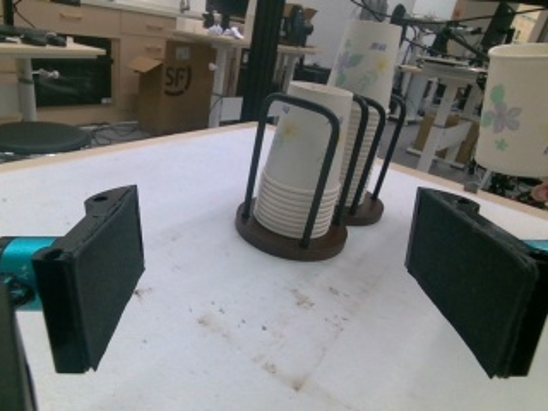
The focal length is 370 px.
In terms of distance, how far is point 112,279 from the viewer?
0.080 m

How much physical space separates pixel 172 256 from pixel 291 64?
300.5cm

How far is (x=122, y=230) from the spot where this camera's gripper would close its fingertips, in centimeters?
4.5

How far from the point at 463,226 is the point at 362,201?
0.349m

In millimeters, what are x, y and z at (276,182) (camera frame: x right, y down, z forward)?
(1, -20, 318)

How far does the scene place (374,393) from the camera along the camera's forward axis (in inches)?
8.34

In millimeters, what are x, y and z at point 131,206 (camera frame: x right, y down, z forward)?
(-37, 0, 93)

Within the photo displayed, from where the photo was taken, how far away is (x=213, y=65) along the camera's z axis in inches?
94.87

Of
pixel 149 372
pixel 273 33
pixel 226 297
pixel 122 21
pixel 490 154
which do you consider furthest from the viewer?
pixel 122 21

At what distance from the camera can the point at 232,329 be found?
0.763 feet

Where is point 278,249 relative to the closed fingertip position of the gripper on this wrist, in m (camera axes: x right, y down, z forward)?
(0.003, 0.029, 0.203)

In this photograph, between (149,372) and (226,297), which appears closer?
(149,372)

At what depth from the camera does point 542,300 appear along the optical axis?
71mm

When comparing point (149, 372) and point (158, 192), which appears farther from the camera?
point (158, 192)

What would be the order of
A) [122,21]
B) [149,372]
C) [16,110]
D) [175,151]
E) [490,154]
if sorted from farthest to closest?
[122,21]
[16,110]
[175,151]
[490,154]
[149,372]

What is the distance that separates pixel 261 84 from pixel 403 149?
2089mm

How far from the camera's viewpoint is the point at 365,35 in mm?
358

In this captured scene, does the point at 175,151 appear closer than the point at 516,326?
No

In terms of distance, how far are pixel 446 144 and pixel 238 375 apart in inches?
117.78

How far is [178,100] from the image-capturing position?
8.832ft

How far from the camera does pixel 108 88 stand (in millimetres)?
2714

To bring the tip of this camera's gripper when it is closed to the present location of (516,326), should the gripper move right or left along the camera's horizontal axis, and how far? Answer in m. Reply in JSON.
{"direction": "right", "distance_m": 0.045}

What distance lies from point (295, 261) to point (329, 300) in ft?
0.169

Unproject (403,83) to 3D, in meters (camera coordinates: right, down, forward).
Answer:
(1.345, -1.287, 4.023)

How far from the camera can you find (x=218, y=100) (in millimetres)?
2463

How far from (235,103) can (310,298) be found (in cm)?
229.0

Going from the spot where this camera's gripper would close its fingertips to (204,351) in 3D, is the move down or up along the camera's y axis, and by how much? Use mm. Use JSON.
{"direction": "down", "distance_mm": 77}
